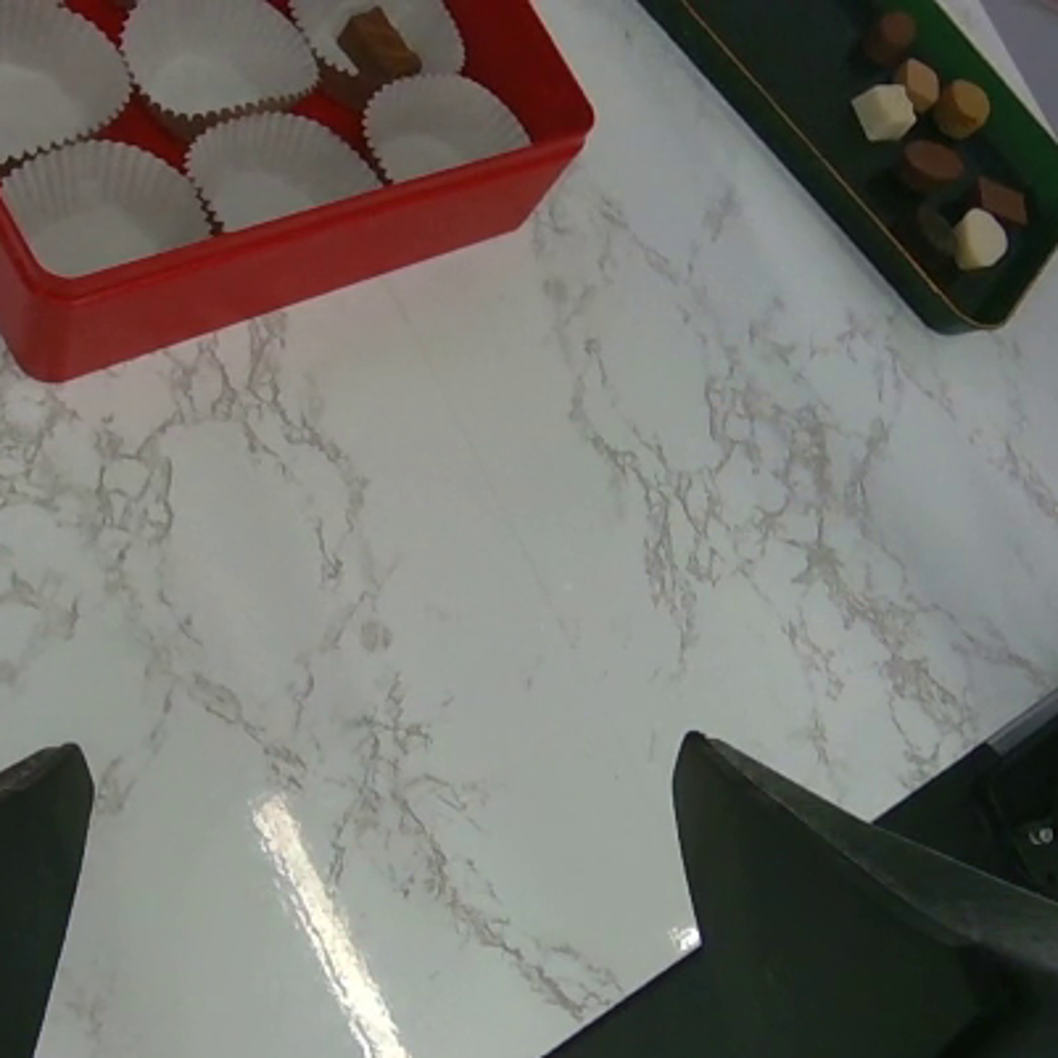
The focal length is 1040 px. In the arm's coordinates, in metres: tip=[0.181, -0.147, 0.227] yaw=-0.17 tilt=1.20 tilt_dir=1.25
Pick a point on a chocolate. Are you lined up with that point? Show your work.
Chocolate: at (375, 46)
Going straight down, the gripper lands at: (153, 874)
Offset right in the picture ≈ 0.071 m
Offset up in the picture ≈ 0.352 m
Picture right, in the arm's axes = (cos(yaw), sin(yaw)) = (cos(-0.17), sin(-0.17)) = (0.986, -0.169)
Picture up, in the arm's axes = (-sin(yaw), cos(yaw)) = (0.169, 0.986)
Move = offset right * picture right + offset up * picture up = 0.071 * (0.986, -0.169) + 0.352 * (0.169, 0.986) = (0.129, 0.335) m
Target = tip + move = (0.181, -0.147) + (0.129, 0.335) = (0.310, 0.188) m
Distance to move = sqrt(0.129^2 + 0.335^2) = 0.359 m
Lined up (within 0.02 m)? 0.359 >= 0.02, so no
